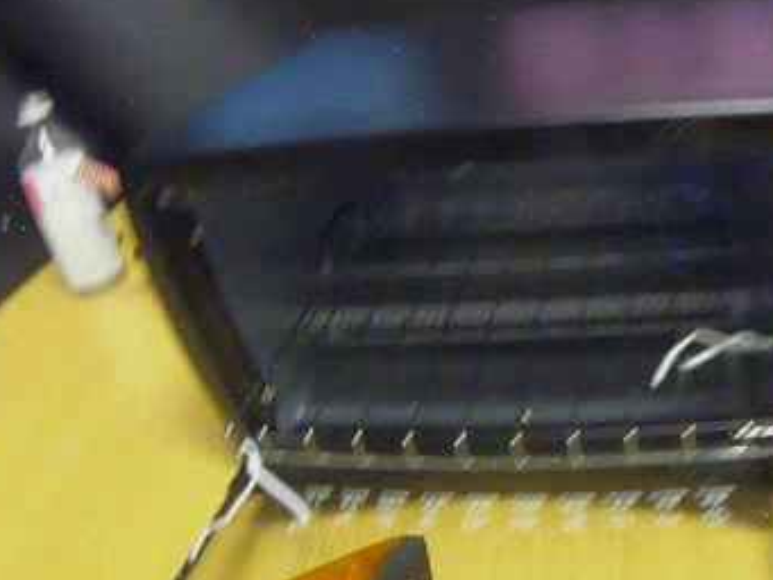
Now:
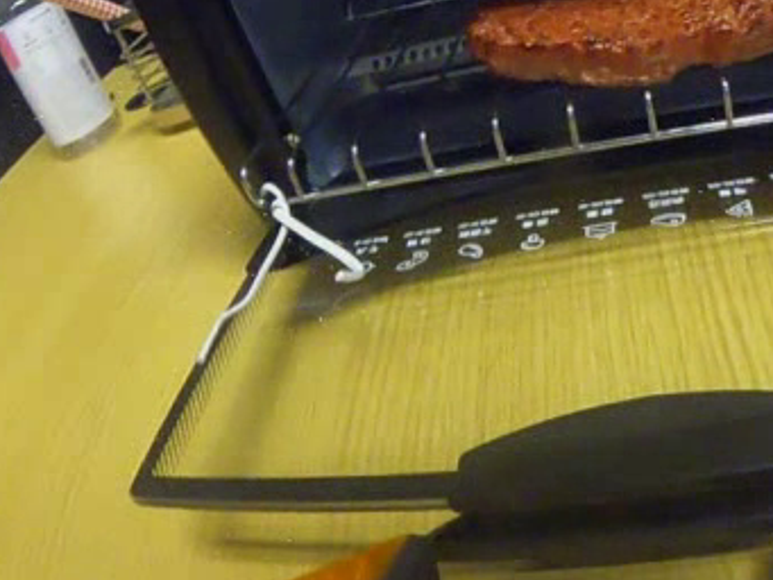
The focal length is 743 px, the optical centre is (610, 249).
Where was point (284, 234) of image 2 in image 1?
[255, 479]
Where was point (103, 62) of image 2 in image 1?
[118, 188]
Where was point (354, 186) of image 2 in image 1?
[307, 457]
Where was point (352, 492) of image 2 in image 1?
out of view
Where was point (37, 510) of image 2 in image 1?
out of view
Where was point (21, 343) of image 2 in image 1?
[34, 478]
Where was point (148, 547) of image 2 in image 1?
out of view
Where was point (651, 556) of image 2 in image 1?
out of view
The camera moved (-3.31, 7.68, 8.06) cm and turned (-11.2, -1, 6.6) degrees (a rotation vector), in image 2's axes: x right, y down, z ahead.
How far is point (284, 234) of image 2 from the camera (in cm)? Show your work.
In image 1: (255, 479)
Lens distortion: too large to triangulate
Depth by eye ≈ 24.7 cm
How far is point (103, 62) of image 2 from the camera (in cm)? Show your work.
In image 1: (118, 188)
Lens distortion: too large to triangulate
Depth by eye ≈ 67.1 cm
